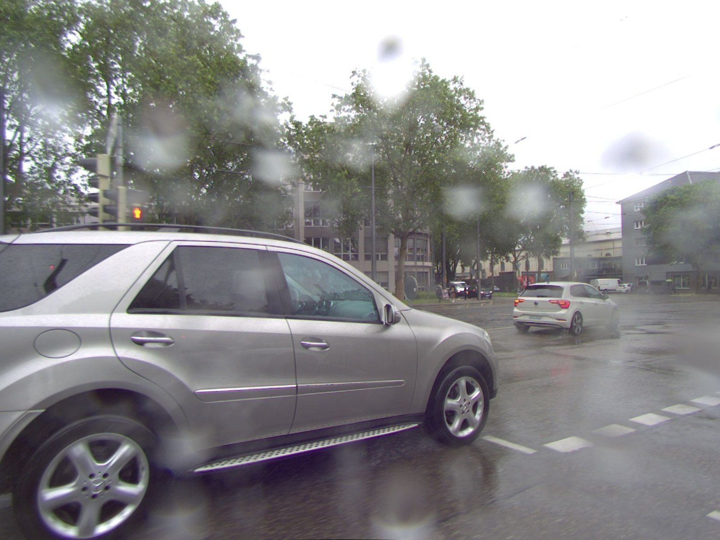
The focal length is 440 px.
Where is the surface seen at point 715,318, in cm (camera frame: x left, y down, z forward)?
(-796, 105, 1021)

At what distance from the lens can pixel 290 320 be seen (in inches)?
121

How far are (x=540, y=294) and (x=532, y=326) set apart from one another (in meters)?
0.84

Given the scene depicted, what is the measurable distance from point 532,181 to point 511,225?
7.28 meters

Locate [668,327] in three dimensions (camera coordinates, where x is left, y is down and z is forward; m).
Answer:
(-8.97, 1.61, 13.17)

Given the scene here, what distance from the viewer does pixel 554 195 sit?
63592 millimetres

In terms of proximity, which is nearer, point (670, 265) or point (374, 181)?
point (374, 181)

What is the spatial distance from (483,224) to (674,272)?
3004 centimetres

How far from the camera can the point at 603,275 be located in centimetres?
7127

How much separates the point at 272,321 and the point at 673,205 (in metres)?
64.2

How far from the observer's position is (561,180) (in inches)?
2599

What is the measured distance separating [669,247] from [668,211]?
4.66 meters

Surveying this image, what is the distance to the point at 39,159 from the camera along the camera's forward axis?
3286cm

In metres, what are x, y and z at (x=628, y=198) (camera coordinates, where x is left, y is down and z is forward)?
(-43.89, -11.28, 74.01)

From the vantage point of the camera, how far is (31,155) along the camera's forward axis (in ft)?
107

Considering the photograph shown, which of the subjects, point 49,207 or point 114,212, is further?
point 49,207

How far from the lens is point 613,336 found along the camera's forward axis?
1120 centimetres

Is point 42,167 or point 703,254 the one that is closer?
point 42,167

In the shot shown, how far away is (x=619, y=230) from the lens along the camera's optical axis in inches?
2972

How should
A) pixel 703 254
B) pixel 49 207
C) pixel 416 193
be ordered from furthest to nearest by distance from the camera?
pixel 703 254
pixel 416 193
pixel 49 207

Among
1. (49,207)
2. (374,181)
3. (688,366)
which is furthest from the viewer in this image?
(374,181)

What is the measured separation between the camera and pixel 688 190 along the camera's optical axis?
53.9 m

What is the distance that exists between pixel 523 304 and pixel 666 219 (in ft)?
180
